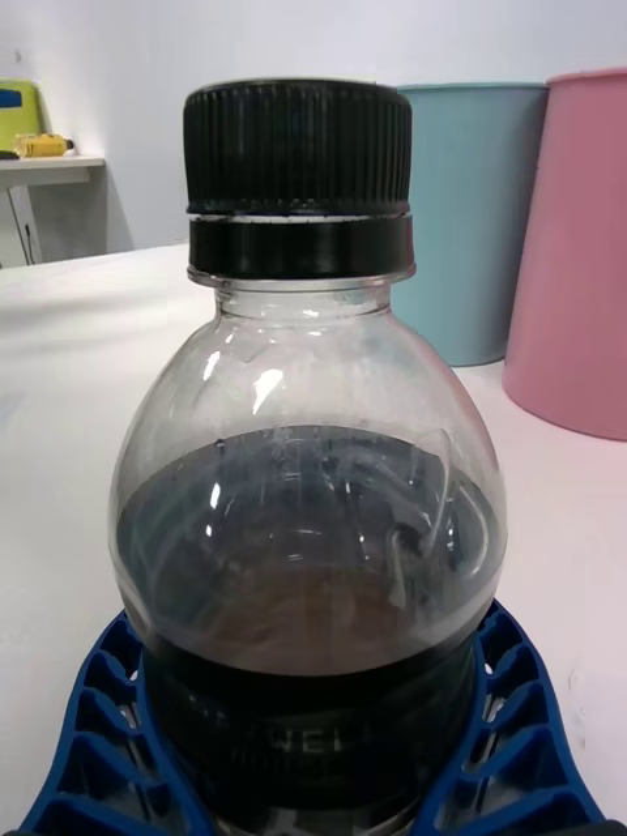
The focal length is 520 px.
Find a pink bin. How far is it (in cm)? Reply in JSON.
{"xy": [567, 346], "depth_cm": 35.5}
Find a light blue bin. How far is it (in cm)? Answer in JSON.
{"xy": [473, 166], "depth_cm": 38.5}
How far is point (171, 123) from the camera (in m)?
1.074
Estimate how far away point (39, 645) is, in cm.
21.9
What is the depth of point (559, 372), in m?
0.366
